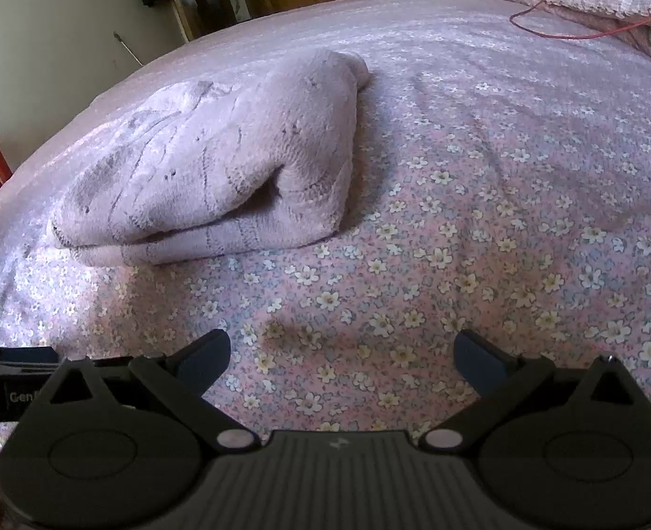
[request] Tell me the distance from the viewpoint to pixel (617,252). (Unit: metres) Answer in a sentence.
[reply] Pixel (617,252) is at a depth of 0.133 m.
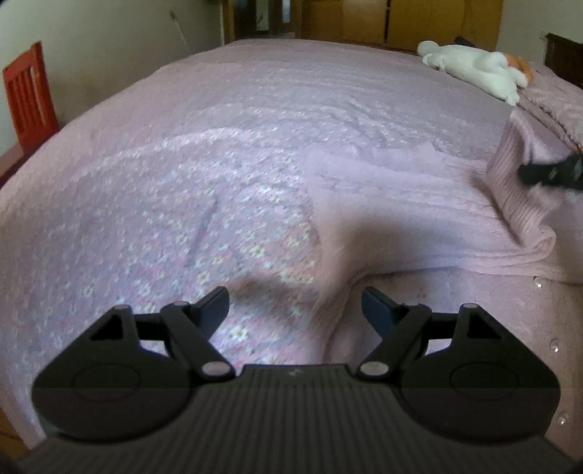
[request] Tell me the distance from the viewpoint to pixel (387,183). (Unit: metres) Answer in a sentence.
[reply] Pixel (387,183) is at a depth of 0.281 m.
